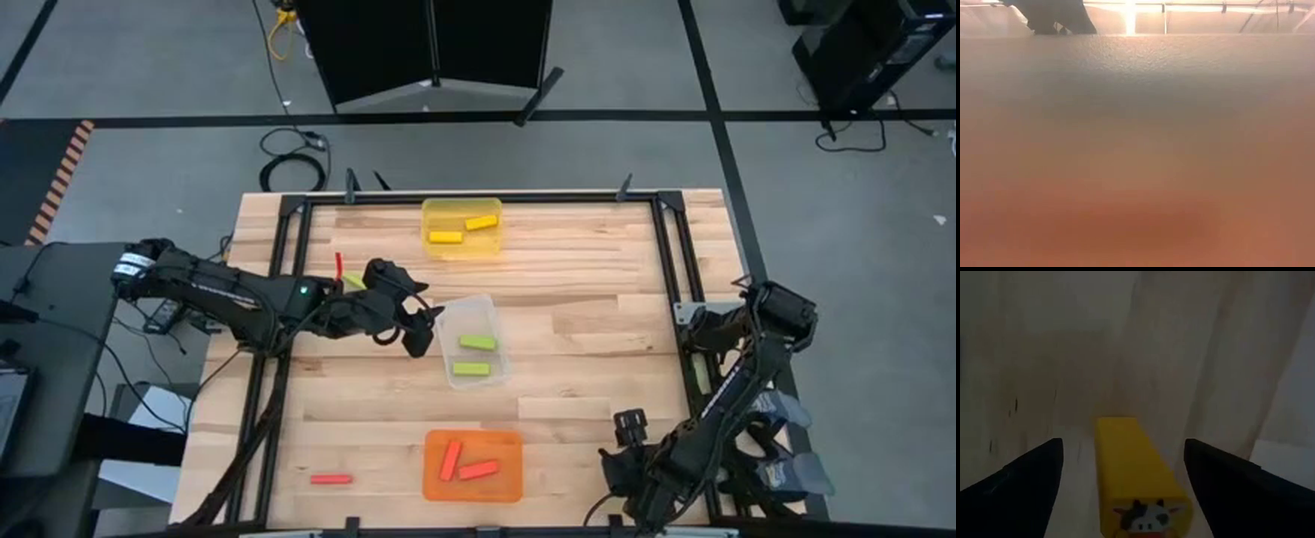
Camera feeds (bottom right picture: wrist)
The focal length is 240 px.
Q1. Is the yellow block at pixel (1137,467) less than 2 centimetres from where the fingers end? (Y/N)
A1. N

